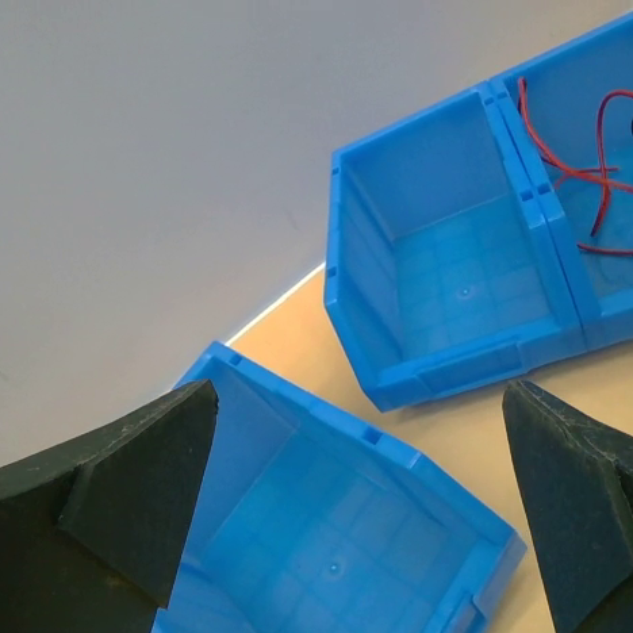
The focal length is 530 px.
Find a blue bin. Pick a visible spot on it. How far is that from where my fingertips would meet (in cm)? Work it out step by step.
Where the fingertips would meet: pixel (359, 390), depth ≈ 14.9 cm
Blue bin: pixel (449, 298), depth ≈ 46.0 cm
Ahead = object depth - fingertip depth = 46.0 - 14.9 = 31.1 cm
Right of the fingertips ≈ 6.6 cm
Down from the fingertips ≈ -4.6 cm
Distance = √(ahead² + right² + down²) = √(31.1² + 6.6² + (-4.6)²) = 32.1 cm
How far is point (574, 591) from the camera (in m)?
0.100
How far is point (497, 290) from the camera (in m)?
0.442
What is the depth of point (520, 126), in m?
0.381
